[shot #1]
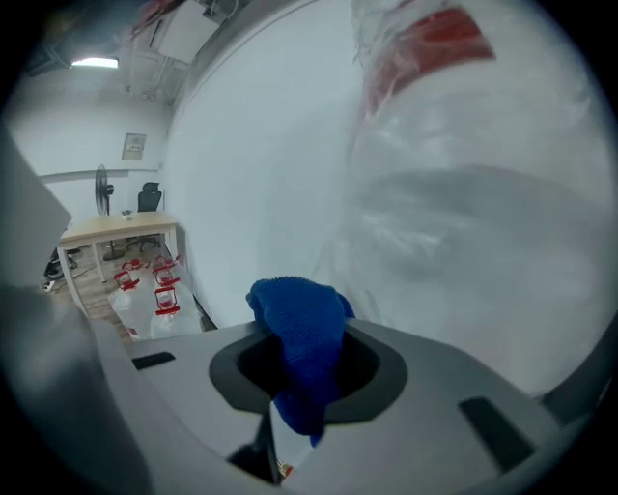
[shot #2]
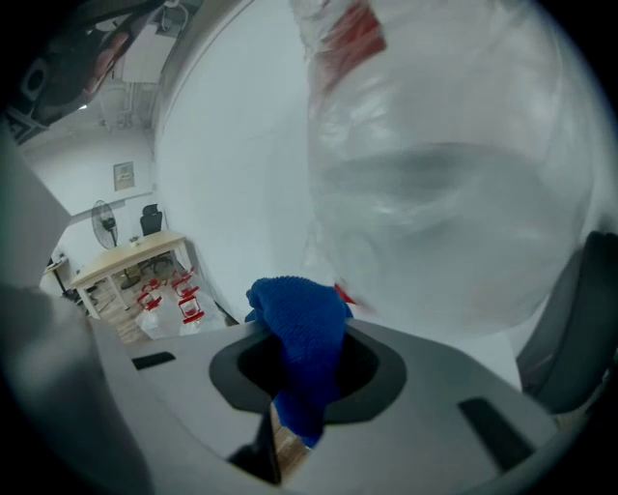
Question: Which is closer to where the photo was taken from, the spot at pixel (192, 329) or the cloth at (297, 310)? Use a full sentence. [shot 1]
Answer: Between the spot at pixel (192, 329) and the cloth at (297, 310), the one that comes first in depth is the cloth at (297, 310).

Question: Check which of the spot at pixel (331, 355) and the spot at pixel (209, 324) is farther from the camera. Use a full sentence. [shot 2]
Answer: Between the spot at pixel (331, 355) and the spot at pixel (209, 324), the object deeper in the scene is the spot at pixel (209, 324).

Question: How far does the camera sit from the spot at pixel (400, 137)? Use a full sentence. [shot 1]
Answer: The photo places the spot at pixel (400, 137) at a depth of 19.8 cm.

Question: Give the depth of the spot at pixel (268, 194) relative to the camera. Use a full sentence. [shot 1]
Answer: Relative to the camera, the spot at pixel (268, 194) sits at a depth of 39.0 cm.

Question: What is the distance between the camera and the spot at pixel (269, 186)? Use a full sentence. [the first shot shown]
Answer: The distance from the camera to the spot at pixel (269, 186) is 38.5 cm.

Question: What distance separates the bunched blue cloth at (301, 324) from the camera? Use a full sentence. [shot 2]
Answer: The bunched blue cloth at (301, 324) sits 7.2 cm from the camera.

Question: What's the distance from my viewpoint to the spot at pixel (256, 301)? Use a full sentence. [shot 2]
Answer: The spot at pixel (256, 301) sits 8.8 cm from the camera.

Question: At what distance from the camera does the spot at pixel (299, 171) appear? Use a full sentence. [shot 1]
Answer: The spot at pixel (299, 171) lies at roughly 32.5 cm from the camera.

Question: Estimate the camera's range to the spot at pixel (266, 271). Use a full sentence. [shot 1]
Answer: The spot at pixel (266, 271) has a depth from the camera of 42.9 cm.

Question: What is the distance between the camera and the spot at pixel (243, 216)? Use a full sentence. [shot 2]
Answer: The distance from the camera to the spot at pixel (243, 216) is 50.6 cm.

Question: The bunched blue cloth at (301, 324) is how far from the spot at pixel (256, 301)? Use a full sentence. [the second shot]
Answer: Between the spot at pixel (256, 301) and the bunched blue cloth at (301, 324), the distance is 3.5 cm.

